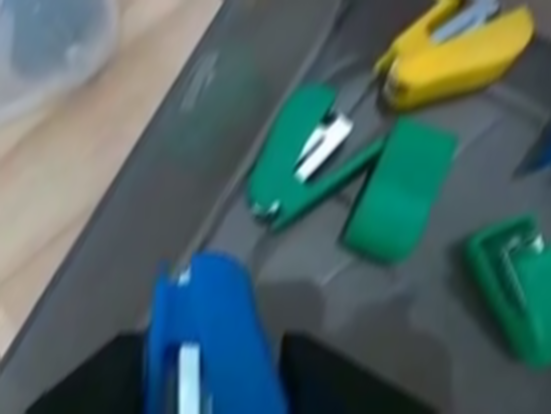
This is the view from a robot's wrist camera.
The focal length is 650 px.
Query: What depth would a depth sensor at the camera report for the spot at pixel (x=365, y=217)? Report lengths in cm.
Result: 19.1 centimetres
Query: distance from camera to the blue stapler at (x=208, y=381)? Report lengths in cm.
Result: 9.2 centimetres
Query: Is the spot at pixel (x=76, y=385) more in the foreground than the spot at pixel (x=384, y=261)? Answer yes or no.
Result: yes
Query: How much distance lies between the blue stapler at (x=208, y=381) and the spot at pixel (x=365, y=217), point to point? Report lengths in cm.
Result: 10.7 centimetres
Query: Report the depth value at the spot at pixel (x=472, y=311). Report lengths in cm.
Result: 20.4 centimetres
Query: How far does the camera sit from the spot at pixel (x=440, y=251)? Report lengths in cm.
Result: 20.7 centimetres
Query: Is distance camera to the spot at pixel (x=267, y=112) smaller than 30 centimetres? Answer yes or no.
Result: yes
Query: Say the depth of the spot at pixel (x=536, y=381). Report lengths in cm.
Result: 20.2 centimetres
